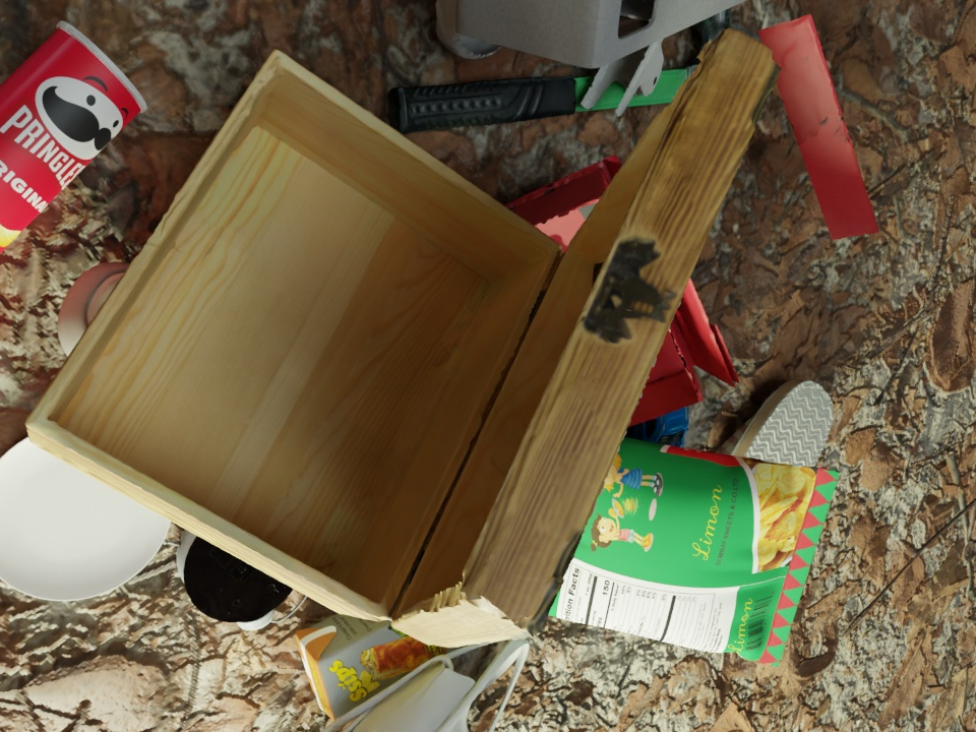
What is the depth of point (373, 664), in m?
0.76
